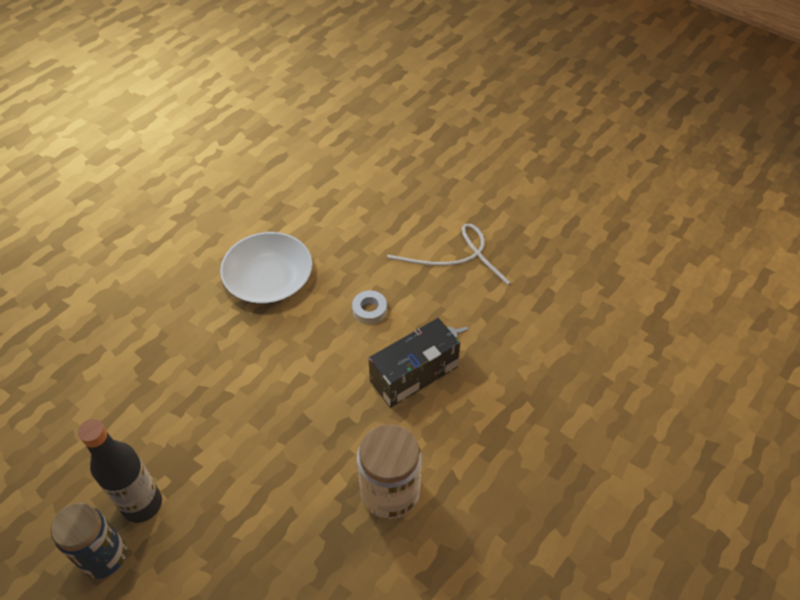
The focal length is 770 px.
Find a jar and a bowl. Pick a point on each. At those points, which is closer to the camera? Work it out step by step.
Jar: at (389, 471), depth ≈ 100.8 cm
Bowl: at (266, 267), depth ≈ 138.4 cm
Compare the depths: 100.8 < 138.4
Closer to the camera: jar
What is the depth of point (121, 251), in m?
1.412
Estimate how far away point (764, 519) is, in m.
1.109
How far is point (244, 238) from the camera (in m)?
1.388
